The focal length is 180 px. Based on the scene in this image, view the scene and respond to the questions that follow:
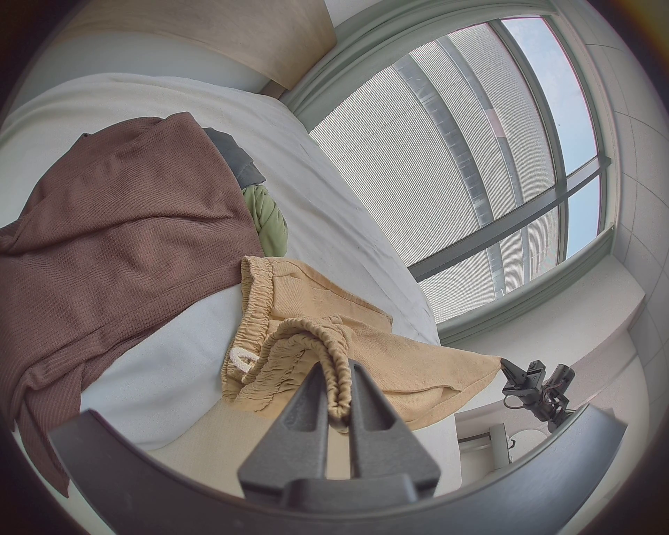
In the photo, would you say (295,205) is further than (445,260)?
No

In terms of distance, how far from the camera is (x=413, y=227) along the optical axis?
4.251 feet

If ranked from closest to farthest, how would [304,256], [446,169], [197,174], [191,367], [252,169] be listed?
[191,367] < [197,174] < [252,169] < [304,256] < [446,169]

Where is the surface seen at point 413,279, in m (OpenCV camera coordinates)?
(0.618, 0.085, 1.356)

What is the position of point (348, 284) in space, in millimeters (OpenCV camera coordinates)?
(34, 39, 445)

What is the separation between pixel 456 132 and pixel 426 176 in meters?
0.36

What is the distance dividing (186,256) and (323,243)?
318mm

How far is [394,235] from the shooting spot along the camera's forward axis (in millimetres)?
1353

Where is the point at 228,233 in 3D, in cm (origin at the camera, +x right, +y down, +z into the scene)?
(-12.3, -4.0, 18.9)

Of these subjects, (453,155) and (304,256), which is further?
(453,155)

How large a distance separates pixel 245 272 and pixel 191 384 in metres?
0.12

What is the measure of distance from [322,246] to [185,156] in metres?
0.32

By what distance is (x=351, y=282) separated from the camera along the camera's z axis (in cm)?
45.8

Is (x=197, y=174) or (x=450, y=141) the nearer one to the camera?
(x=197, y=174)

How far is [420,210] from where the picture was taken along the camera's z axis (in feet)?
3.95

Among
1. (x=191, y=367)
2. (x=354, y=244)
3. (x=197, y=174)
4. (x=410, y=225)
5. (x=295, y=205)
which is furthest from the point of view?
(x=410, y=225)

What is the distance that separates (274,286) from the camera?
0.20 meters

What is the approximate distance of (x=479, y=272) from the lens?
1340 mm

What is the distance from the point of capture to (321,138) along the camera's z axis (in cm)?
97.6

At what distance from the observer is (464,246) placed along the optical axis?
1.27 metres

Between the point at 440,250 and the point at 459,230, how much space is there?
0.760 feet

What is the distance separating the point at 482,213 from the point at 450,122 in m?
0.73

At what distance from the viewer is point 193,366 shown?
115mm
